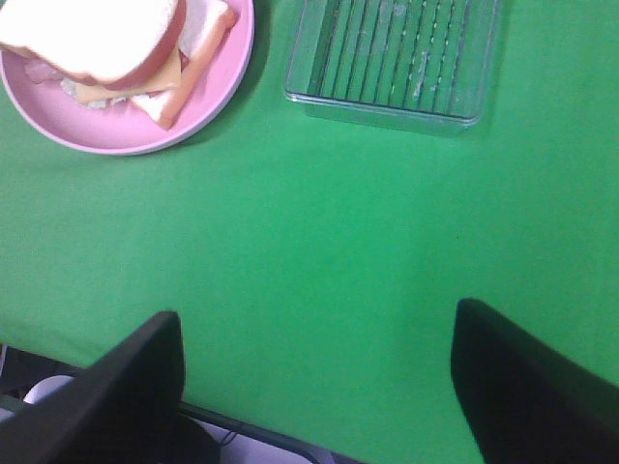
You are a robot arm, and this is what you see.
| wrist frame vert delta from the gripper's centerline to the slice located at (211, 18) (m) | 0.08 up |
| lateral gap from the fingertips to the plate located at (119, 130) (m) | 0.15 left |
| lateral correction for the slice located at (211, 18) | left |
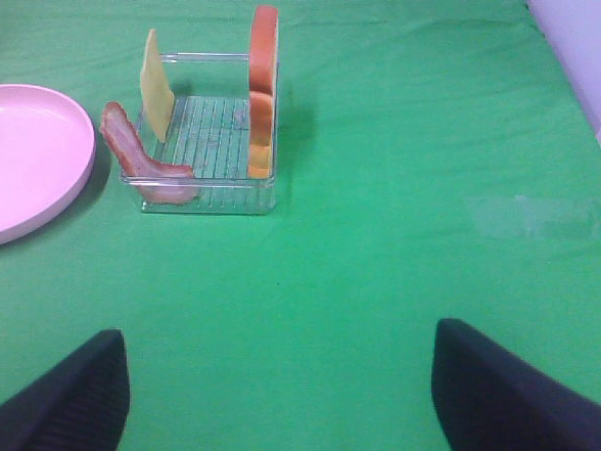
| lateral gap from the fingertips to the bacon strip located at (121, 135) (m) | 0.12 left |
